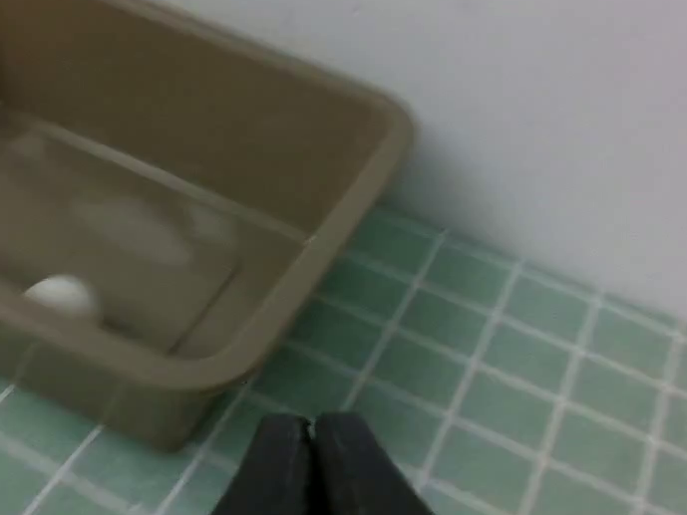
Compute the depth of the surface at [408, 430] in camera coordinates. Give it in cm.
Roughly 46.2 cm from the viewpoint.

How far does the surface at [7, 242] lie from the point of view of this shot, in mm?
The camera is 510 mm from the surface at [7, 242].

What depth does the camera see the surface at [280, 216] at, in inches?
Roughly 21.3 in.

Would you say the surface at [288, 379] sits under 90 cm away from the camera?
Yes.

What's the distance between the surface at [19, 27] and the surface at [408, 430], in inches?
Approximately 13.1 in.

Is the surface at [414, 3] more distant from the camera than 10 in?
Yes.

